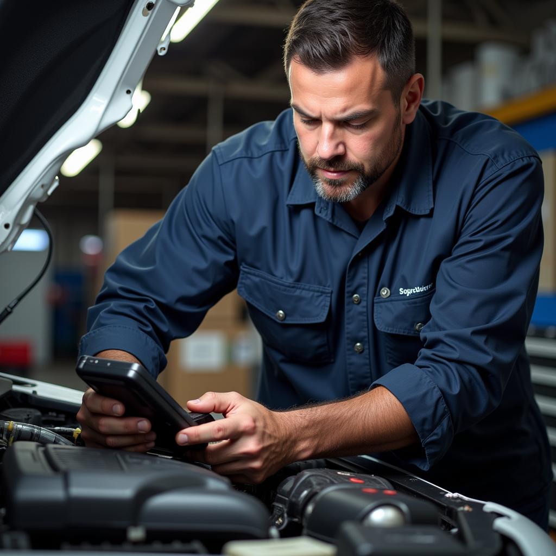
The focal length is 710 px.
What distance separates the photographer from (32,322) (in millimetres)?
10570

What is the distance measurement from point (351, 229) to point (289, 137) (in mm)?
263

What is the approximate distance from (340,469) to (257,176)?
62 centimetres

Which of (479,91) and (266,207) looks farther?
(479,91)

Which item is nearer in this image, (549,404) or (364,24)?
(364,24)

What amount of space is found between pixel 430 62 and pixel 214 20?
1626mm

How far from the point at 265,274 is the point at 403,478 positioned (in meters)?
0.51

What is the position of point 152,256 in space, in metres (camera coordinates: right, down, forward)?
(-0.25, -0.04, 1.40)

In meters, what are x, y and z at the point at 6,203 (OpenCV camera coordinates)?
(-0.43, -0.12, 1.11)

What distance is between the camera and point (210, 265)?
55.7 inches

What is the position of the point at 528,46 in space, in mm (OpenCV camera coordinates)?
(1717, -1587, 4867)

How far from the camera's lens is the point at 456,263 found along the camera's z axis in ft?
3.89

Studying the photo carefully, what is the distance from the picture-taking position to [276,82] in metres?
6.52

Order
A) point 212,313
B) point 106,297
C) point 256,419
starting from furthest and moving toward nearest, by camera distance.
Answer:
point 212,313
point 106,297
point 256,419

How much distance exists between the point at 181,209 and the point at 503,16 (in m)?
4.11

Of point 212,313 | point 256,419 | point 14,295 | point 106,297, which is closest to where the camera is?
point 256,419

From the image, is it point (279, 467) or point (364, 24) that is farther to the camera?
point (364, 24)

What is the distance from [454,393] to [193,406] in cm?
39

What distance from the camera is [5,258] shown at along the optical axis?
859 centimetres

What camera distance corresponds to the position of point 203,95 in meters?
6.88

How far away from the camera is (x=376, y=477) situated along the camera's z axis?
997mm

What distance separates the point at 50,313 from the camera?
1267cm

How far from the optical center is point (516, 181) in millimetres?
1227
